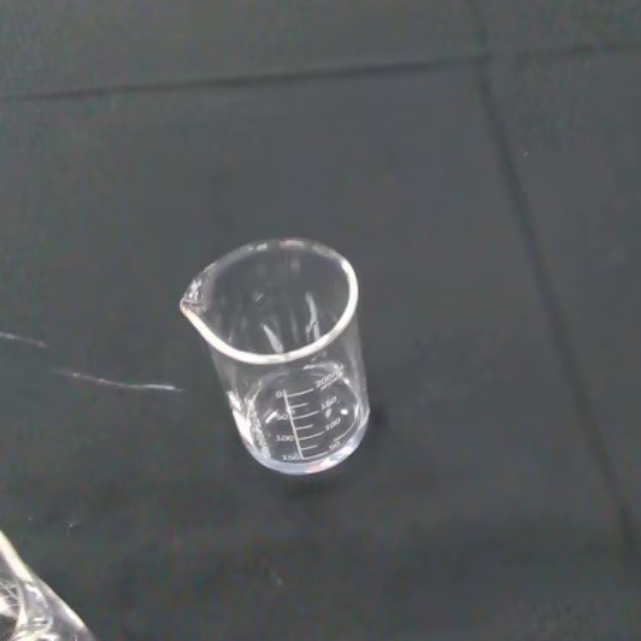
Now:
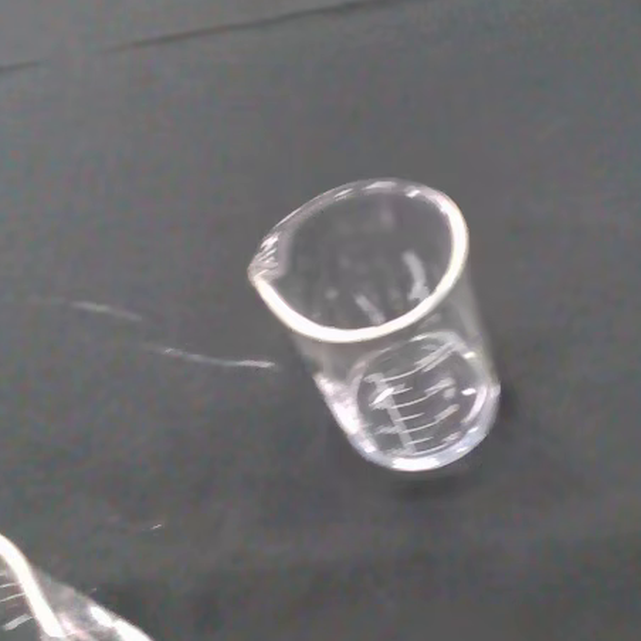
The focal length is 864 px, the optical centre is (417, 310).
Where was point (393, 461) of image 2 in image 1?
[284, 466]
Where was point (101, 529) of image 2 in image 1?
[21, 528]
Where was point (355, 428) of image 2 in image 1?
[254, 438]
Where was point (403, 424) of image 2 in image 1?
[296, 434]
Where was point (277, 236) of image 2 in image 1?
[201, 279]
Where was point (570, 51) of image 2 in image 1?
[429, 135]
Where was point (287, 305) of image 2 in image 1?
[210, 332]
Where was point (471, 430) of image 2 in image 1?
[348, 440]
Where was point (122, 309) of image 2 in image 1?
[32, 337]
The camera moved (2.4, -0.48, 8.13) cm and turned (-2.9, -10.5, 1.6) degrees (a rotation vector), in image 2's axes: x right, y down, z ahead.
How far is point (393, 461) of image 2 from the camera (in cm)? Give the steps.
Same point in image 1: (284, 466)
Lens distortion: small
With the camera's turn undone = (284, 466) rotated by (2.9, 10.5, -1.6) degrees = (448, 421)
Parallax in x = 448 − 393 = 55 px
Pixels from centre = 448 − 417 = 31 px
Depth = (focal length × move right − pixels from centre × move ahead) ÷ parallax = (864 × 2.4 − 31 × 8.13) ÷ 55 = (2073.6 − 252.03) ÷ 55 = 1821.57 ÷ 55 = 33.1 cm
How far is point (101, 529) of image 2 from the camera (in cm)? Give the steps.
Same point in image 1: (21, 528)
Lens distortion: small
With the camera's turn undone = (21, 528) rotated by (2.9, 10.5, -1.6) degrees = (208, 478)
Parallax in x = 208 − 101 = 107 px
Pixels from centre = 208 − 417 = -209 px
Depth = (focal length × move right − pixels from centre × move ahead) ÷ parallax = (864 × 2.4 − (-209) × 8.13) ÷ 107 = (2073.6 − (-1699.17)) ÷ 107 = 3772.77 ÷ 107 = 35.3 cm
